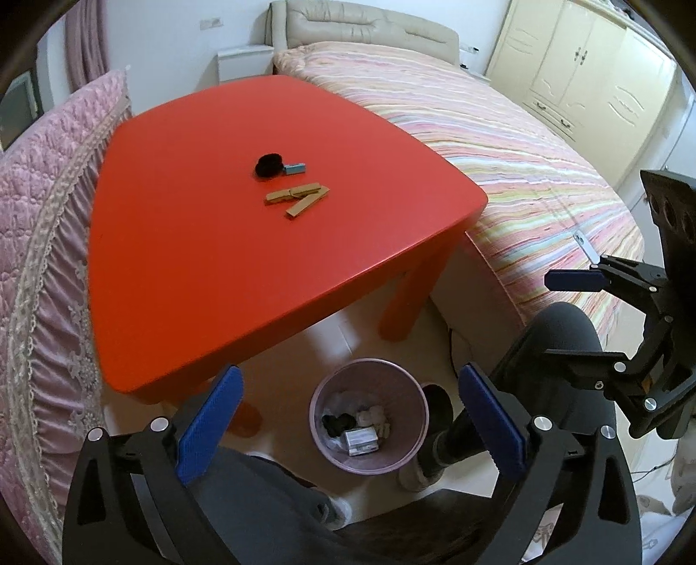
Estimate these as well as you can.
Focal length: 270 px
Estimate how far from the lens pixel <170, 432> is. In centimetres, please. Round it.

Roughly 6 centimetres from the viewpoint.

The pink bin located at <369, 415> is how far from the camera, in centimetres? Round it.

57 centimetres or so.

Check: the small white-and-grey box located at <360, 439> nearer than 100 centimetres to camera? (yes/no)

yes

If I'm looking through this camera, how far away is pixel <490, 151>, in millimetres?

602 millimetres or so.

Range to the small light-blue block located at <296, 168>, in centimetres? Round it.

Maybe 30 centimetres.

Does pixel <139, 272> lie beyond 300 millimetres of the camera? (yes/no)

no

